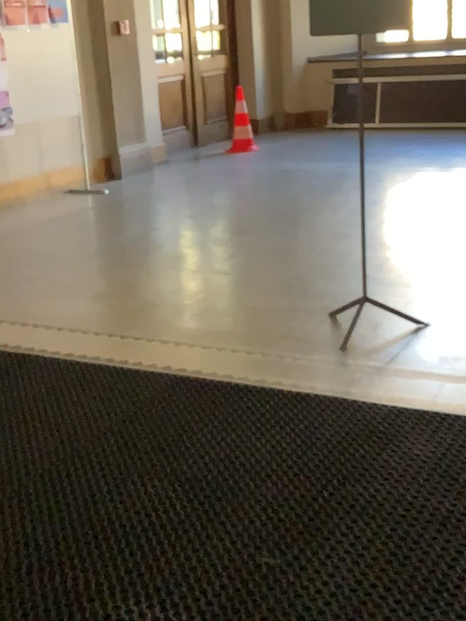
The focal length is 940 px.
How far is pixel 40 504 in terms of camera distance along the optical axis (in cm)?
311

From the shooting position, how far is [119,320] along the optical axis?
4.92m

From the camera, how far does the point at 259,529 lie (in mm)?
2884

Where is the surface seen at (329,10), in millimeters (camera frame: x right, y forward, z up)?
(441, 4250, 1377)

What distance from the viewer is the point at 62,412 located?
384cm

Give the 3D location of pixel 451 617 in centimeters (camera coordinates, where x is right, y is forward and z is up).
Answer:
(56, 243, -78)

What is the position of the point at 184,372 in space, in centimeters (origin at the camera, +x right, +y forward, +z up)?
(-21, 420, -28)

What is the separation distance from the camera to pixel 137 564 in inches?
108

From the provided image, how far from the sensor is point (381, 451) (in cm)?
334

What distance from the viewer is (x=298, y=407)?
3.76 metres

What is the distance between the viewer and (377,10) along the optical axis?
4156mm

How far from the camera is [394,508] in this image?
296 cm
